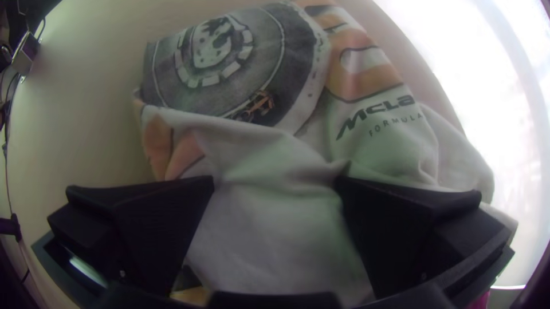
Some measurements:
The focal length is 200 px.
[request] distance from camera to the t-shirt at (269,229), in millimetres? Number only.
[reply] 82
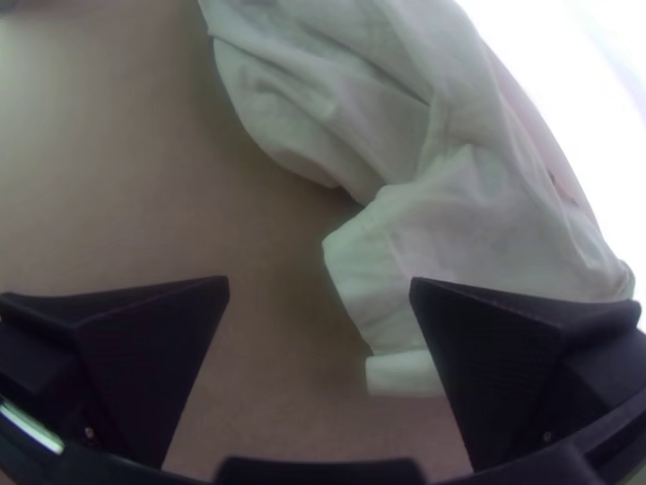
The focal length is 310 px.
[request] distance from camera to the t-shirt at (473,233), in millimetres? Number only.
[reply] 146
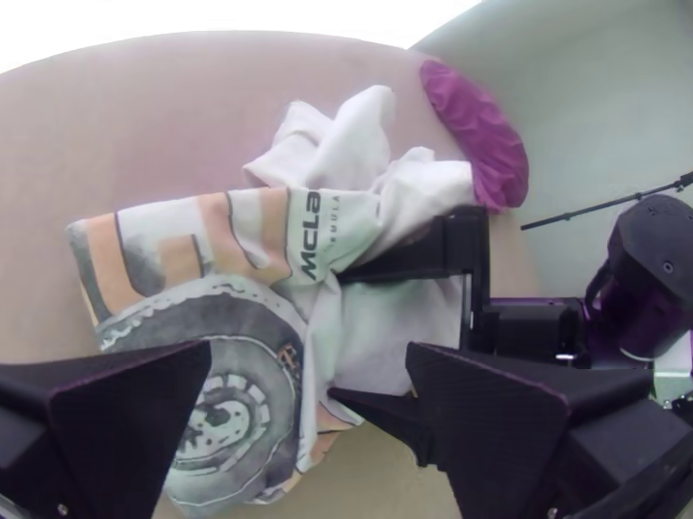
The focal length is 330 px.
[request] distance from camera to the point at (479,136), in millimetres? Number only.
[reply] 464
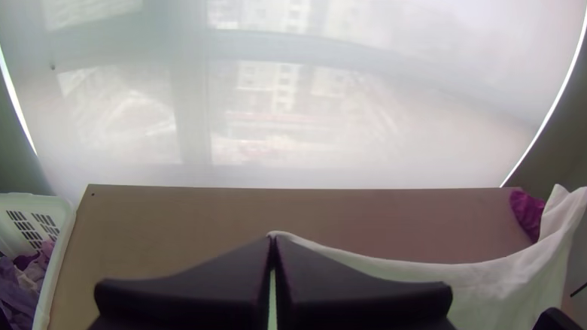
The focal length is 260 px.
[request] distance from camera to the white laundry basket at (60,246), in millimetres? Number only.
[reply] 279
